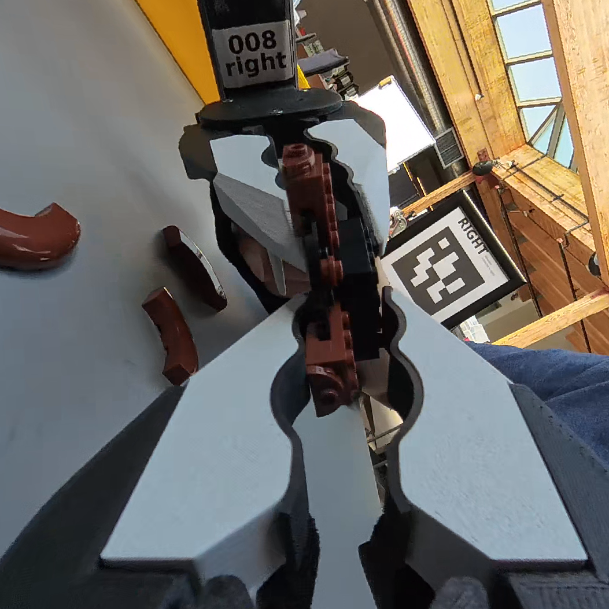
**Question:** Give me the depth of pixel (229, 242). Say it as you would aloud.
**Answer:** nine inches

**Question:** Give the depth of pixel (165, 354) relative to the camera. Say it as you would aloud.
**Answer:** eight inches

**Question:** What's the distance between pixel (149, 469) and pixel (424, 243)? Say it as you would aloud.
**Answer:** forty inches

